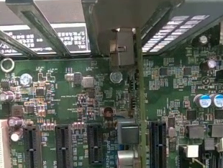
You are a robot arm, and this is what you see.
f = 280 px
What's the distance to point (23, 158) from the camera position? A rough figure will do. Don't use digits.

one hundred eighty-one millimetres

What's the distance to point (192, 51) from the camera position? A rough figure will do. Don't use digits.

one hundred eighty-nine millimetres

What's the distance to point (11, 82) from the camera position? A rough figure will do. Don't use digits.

one hundred eighty-three millimetres

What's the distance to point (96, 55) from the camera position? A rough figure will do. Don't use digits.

one hundred eighty-five millimetres

